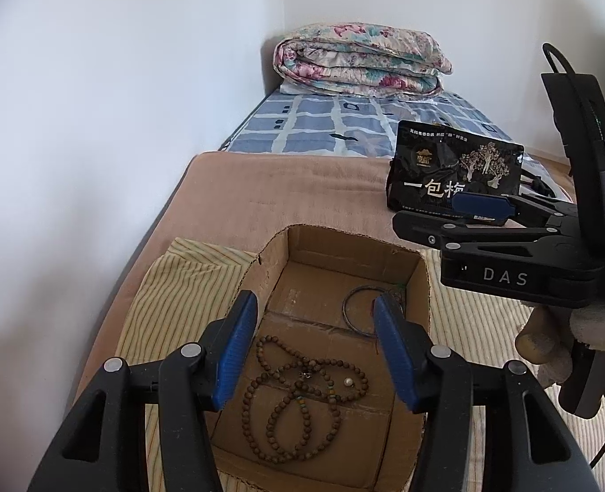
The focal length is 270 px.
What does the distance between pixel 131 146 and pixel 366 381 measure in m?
0.437

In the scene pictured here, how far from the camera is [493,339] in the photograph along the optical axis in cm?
25.9

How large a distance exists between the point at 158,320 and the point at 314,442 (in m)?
0.218

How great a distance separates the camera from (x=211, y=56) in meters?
0.518

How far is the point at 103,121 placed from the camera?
0.872ft

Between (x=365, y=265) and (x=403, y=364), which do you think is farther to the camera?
(x=365, y=265)

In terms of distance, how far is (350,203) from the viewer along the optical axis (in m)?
0.452

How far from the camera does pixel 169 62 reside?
0.371m

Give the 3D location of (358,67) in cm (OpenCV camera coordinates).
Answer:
(21.7, -70.8, 91.1)

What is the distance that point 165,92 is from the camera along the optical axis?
0.389 meters

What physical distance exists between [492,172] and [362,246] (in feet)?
0.917

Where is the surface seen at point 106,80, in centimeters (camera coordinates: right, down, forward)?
(-26.6, -21.2, 24.4)

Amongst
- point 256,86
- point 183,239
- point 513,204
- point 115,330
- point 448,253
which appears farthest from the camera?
point 256,86

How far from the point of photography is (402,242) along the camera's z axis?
38.0 cm

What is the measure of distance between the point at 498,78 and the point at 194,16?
1.729m

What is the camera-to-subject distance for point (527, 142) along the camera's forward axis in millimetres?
1385

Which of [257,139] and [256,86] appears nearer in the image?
[257,139]

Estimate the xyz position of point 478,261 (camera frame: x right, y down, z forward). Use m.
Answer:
(0.075, 0.008, 0.100)

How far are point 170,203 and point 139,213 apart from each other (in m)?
0.093

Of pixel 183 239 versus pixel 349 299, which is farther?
pixel 183 239

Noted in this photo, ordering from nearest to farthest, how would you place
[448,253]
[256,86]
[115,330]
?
[448,253] < [115,330] < [256,86]

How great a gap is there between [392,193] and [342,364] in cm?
28.2

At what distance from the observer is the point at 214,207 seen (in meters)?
0.441
